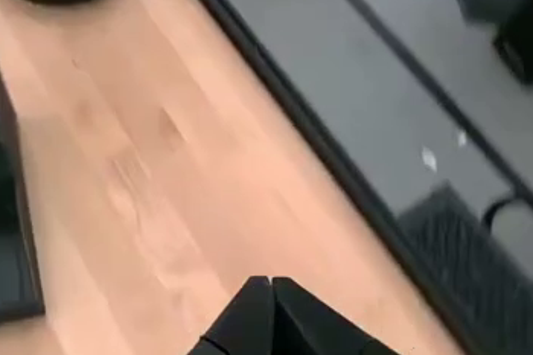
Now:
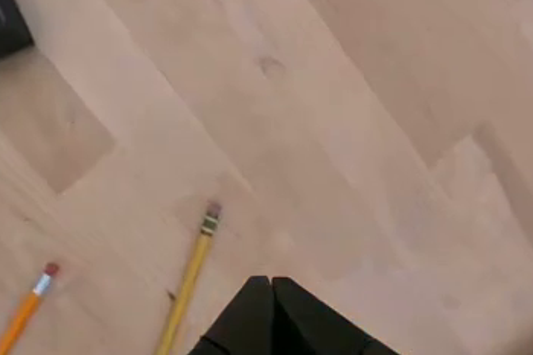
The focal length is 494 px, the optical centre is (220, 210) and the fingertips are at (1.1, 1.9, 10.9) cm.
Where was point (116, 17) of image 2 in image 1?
[106, 307]
